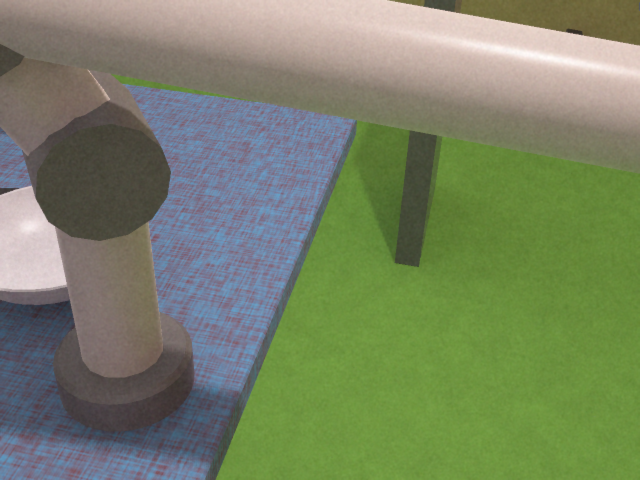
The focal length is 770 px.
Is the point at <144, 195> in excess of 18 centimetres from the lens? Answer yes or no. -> yes
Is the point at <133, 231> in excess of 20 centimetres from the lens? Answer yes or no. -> yes
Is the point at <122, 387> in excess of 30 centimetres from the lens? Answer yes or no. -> yes
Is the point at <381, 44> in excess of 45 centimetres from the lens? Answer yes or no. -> no
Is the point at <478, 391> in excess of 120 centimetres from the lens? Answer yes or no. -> yes
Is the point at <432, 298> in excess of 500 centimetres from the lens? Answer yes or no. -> no
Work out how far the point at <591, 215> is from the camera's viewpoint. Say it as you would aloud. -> two hundred forty-seven centimetres
